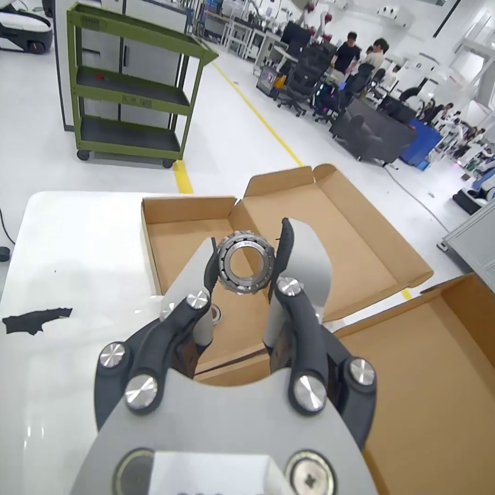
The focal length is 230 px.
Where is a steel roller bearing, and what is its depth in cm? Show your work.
Location: (240, 239)
Edge pixels: (244, 231), (247, 293)
Span in pixels = sqrt((247 - 244)^2 + (293 - 231)^2) = 62 px
Actual span ≈ 3.4 cm
Depth = focal length * actual span / span in pixels = 230 * 3.4 / 62 = 12.6 cm
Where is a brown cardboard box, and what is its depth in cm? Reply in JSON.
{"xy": [459, 423], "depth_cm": 24.4}
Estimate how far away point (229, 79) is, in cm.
338.6
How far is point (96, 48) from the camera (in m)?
1.181
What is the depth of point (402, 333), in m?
0.313
